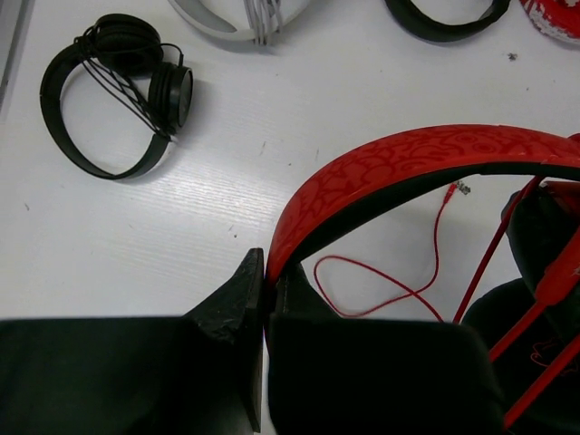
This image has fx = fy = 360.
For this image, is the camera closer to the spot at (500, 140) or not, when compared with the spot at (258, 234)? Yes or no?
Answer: yes
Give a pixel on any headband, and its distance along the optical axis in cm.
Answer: (409, 168), 9 cm
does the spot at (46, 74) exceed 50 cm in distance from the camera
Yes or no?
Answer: no
